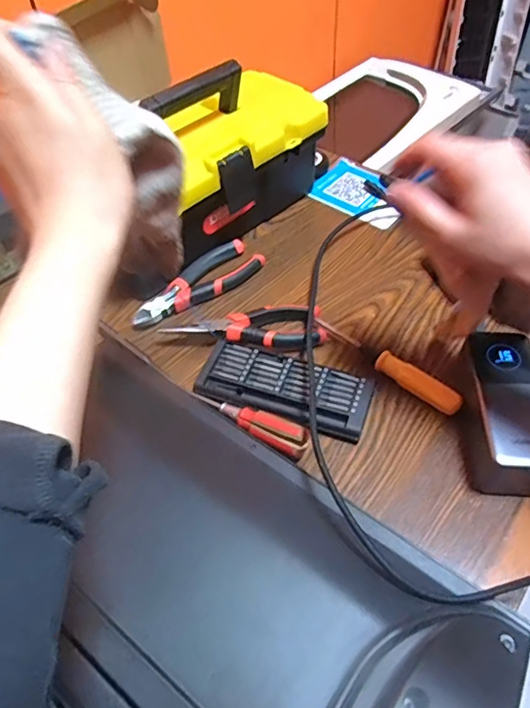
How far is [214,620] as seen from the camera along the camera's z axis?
33.1cm

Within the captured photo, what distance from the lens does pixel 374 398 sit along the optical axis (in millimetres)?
471

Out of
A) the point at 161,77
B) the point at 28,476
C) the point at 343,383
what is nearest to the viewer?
the point at 28,476

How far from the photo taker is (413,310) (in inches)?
20.83

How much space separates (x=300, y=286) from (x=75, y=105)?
34.1 centimetres

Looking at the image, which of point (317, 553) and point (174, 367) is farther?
point (174, 367)

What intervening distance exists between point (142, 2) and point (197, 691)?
2.353 feet

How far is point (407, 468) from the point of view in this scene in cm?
42.2

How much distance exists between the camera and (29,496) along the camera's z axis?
16.7 cm

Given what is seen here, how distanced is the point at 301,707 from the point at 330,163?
0.611 m

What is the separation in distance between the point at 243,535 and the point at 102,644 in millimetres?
109

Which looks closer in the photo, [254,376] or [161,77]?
[254,376]

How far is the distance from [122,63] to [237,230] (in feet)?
0.991

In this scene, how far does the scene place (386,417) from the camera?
1.489ft

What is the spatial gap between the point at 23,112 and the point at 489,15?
1356mm

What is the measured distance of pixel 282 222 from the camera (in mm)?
622

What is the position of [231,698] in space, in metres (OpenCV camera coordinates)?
(-0.020, 0.202, 0.302)

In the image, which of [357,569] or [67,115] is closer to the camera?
[67,115]

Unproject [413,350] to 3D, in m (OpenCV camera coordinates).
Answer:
(0.142, -0.003, 0.490)

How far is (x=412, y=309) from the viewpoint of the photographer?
20.87 inches

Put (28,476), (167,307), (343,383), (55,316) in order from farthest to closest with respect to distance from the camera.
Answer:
(167,307) > (343,383) > (55,316) > (28,476)

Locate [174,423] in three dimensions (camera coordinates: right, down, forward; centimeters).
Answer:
(-7.5, 5.8, 42.6)

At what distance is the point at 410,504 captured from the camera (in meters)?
0.406
